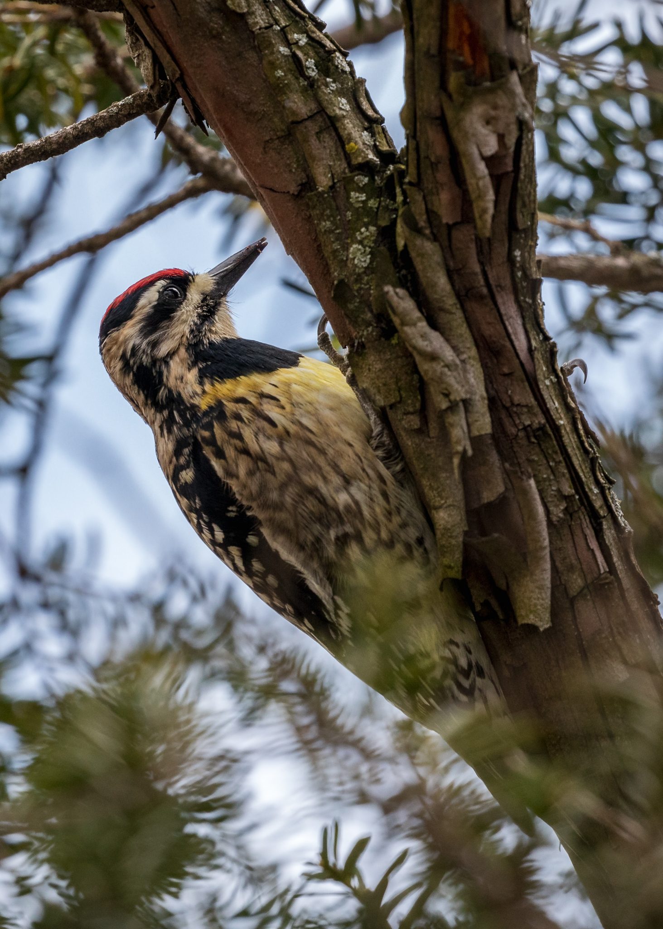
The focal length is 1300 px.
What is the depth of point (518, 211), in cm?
27.2
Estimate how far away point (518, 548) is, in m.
0.295
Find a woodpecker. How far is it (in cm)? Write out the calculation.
Pixel: (292, 488)
Edge pixels: (137, 283), (467, 703)
Span in pixels = sqrt((467 - 137)^2 + (703 - 283)^2) = 534 px
True span: about 15.0 cm
Distance from the camera = focal length * true span / span in pixels = 1300 * 15.0 / 534 = 36.5 cm
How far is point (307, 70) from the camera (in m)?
0.290
